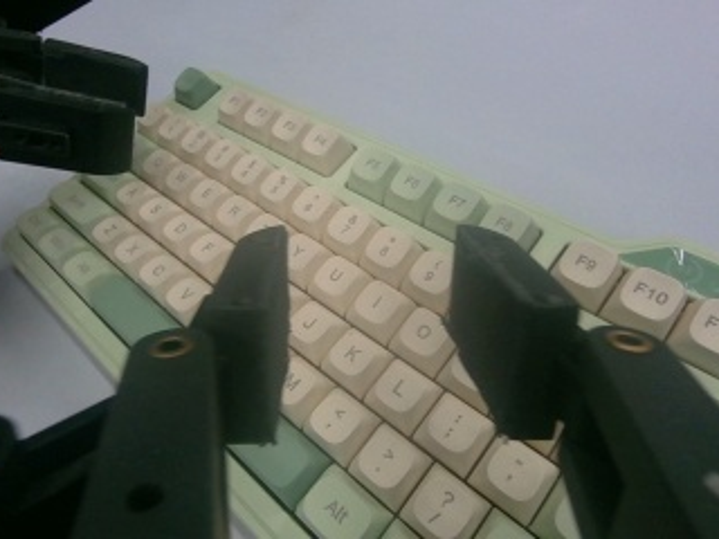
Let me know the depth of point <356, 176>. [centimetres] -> Roughly 19.2 centimetres
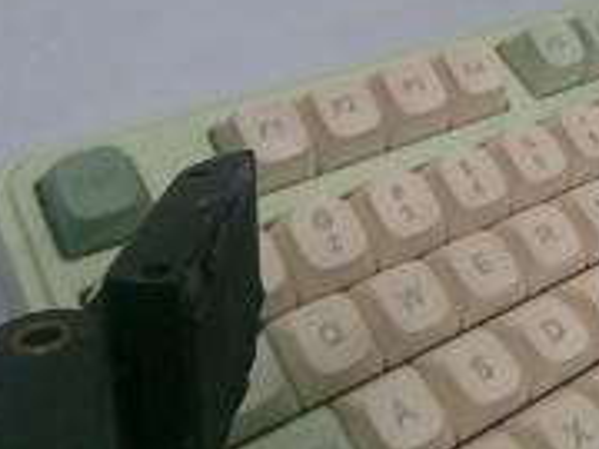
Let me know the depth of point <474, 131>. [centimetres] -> Roughly 17.5 centimetres
